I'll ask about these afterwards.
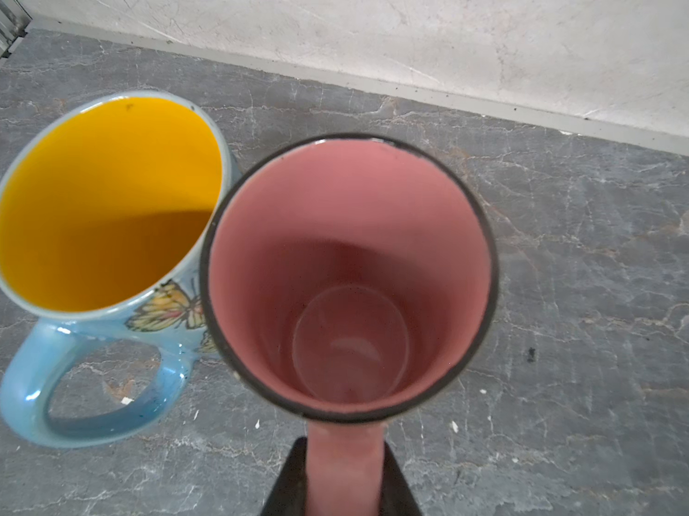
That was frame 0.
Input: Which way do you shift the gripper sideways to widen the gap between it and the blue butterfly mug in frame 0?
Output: Right.
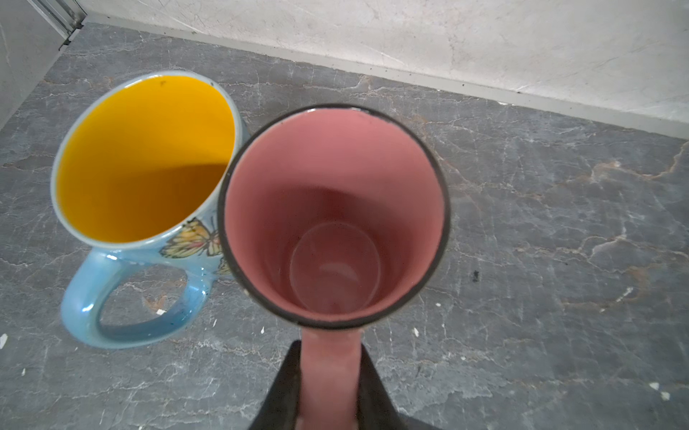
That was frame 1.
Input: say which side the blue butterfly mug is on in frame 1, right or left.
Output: Left.
